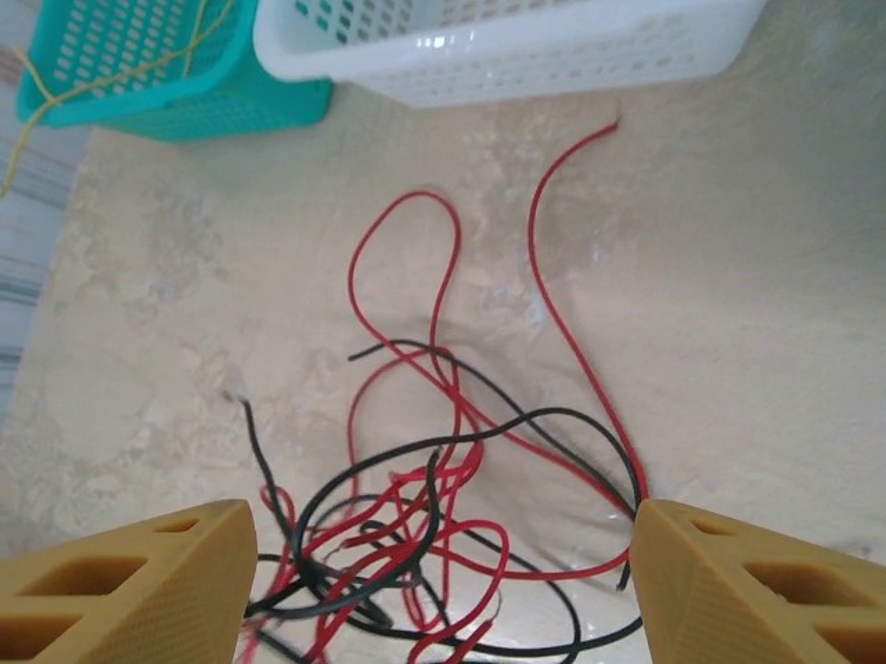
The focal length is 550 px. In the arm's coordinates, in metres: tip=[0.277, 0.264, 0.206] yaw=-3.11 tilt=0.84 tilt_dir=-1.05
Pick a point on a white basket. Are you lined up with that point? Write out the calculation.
White basket: at (422, 51)
Where the gripper would land if it went straight down: (635, 490)
Gap right in the image ≈ -0.054 m
Gap up in the image ≈ 0.183 m
Image right, in the arm's axes = (cos(yaw), sin(yaw)) = (cos(-3.11), sin(-3.11)) = (-1.000, -0.032)
Image up, in the arm's axes = (-sin(yaw), cos(yaw)) = (0.032, -1.000)
Move = gap right * image right + gap up * image up = -0.054 * (-1.000, -0.032) + 0.183 * (0.032, -1.000) = (0.060, -0.181) m
New position = tip + move = (0.277, 0.264) + (0.060, -0.181) = (0.337, 0.083) m
Distance to move = sqrt(0.060^2 + (-0.181)^2) = 0.191 m
Lined up (within 0.02 m)? 0.191 >= 0.02, so no
